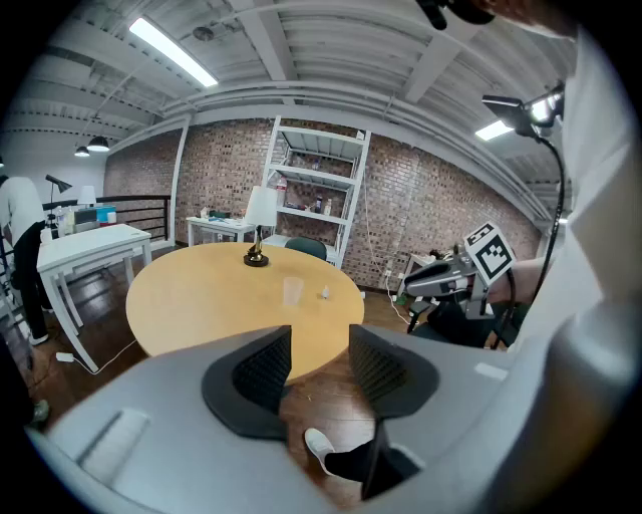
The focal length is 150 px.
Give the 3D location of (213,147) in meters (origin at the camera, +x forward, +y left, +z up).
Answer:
(1.927, 1.829, 1.843)

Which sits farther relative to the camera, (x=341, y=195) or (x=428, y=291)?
(x=341, y=195)

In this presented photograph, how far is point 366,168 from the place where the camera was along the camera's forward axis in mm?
1986

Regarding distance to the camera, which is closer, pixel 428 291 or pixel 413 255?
pixel 428 291

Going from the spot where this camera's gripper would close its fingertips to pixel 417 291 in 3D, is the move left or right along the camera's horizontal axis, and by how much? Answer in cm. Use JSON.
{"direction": "right", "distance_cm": 17.0}

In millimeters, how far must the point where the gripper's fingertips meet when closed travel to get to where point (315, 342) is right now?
315

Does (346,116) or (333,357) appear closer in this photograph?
(333,357)

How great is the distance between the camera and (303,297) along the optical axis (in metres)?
0.566

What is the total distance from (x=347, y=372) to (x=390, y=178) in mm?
2463

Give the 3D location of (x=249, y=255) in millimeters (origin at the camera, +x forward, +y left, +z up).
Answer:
(723, 360, -2)

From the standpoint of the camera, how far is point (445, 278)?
21.1 cm

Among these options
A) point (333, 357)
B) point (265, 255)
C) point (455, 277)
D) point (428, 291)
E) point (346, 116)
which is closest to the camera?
point (455, 277)

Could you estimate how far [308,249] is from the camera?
1464 millimetres

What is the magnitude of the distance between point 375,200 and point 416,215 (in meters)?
0.728

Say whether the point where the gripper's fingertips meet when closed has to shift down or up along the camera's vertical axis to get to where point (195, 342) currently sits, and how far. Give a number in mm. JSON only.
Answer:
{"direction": "down", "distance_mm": 151}

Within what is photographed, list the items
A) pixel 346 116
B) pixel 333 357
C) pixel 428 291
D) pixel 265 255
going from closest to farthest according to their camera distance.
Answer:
pixel 428 291
pixel 333 357
pixel 265 255
pixel 346 116

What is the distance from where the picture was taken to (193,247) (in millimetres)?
758

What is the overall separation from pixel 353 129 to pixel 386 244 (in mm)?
1841

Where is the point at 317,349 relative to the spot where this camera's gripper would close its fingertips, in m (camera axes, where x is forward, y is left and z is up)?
(0.237, 0.016, -0.187)

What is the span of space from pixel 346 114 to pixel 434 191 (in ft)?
5.925

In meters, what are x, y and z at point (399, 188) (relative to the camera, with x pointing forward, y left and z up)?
(2.027, -1.193, 1.012)

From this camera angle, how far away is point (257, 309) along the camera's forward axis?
441mm

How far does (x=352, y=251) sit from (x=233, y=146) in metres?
2.591

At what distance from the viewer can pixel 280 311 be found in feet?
1.510

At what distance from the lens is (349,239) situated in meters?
2.275

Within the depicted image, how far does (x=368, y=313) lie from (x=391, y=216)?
1.477 metres

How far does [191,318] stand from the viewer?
1.054 ft
